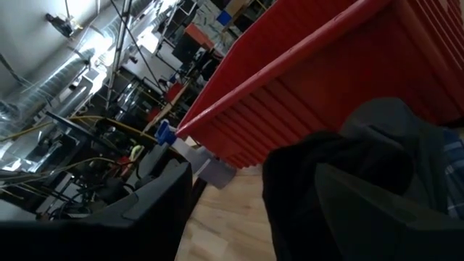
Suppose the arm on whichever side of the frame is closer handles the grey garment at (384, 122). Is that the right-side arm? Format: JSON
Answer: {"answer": "yes"}
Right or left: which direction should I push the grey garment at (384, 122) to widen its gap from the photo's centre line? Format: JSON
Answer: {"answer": "right"}
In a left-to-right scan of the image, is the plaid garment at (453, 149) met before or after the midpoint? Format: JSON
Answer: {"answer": "after"}
